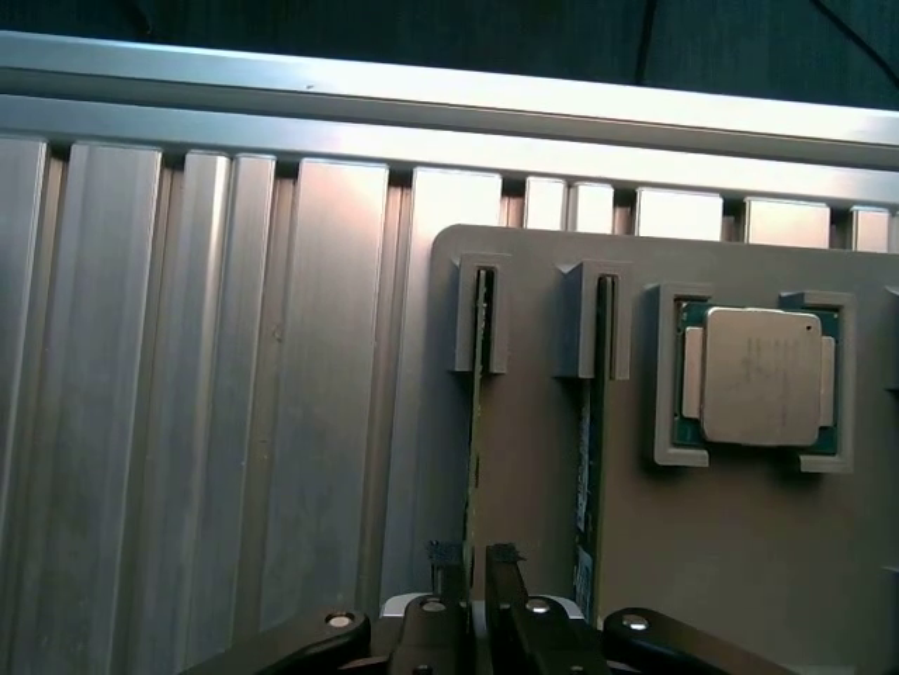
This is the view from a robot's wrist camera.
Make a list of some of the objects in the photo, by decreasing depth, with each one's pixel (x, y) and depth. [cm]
- gray plastic holder board: [784, 556]; 18.4 cm
- silver computer processor: [762, 371]; 17.2 cm
- green RAM stick: [587, 544]; 16.7 cm

